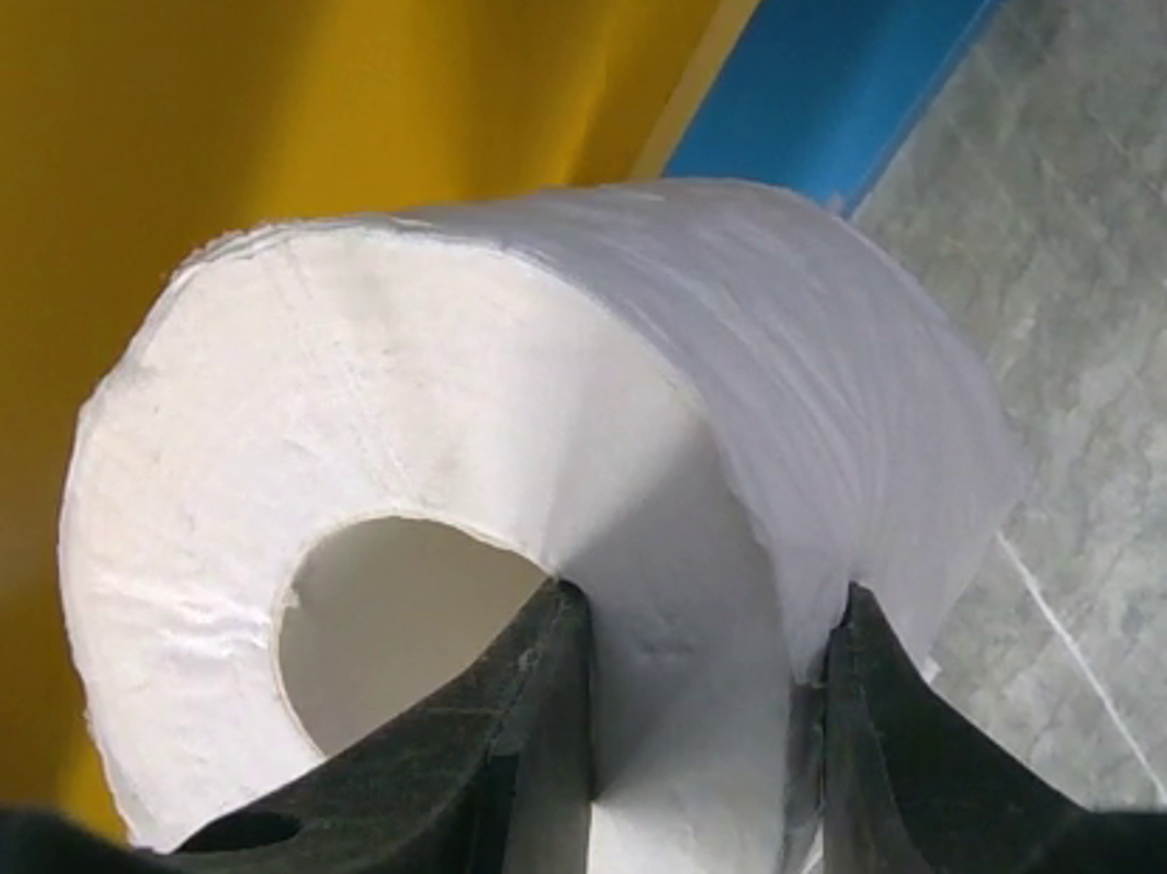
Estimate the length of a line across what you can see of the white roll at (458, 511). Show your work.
Physical span ≈ 8.6 cm
Edge pixels: (150, 313), (793, 726)
Apparent span = sqrt((793 - 150)^2 + (726 - 313)^2) = 764 px
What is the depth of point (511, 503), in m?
0.13
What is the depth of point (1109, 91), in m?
0.31
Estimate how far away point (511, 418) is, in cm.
12.8
